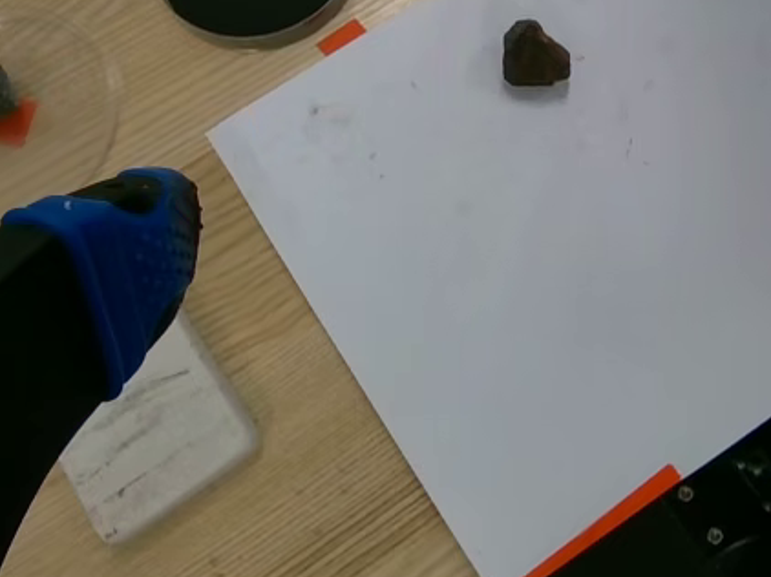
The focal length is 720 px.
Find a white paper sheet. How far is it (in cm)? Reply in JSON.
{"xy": [539, 272], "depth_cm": 27.1}
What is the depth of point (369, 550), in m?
0.25
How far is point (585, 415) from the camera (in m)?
0.26
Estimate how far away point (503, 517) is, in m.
0.25
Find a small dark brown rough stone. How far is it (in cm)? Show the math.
Location: (536, 57)
Edge pixels: (505, 53), (569, 53)
Apparent size = 569 - 505 = 64 px
Physical size ≈ 2.4 cm
Distance = focal length * physical size / apparent size = 720 * 2.4 / 64 = 27.0 cm
